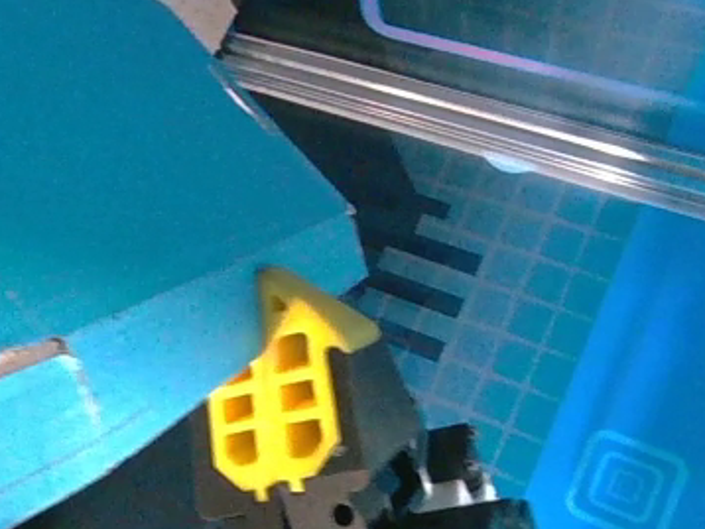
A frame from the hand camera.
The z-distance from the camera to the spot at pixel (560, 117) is 70.8 cm.
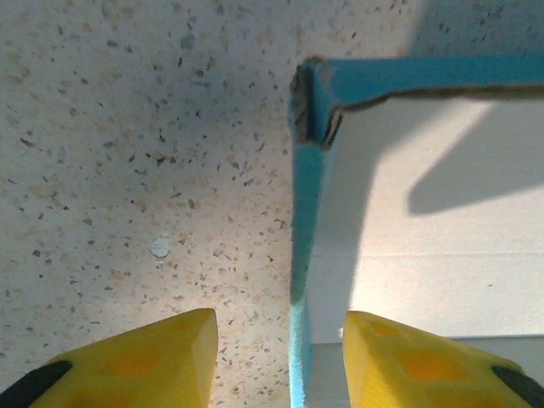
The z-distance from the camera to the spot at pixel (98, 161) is 11.4 cm.
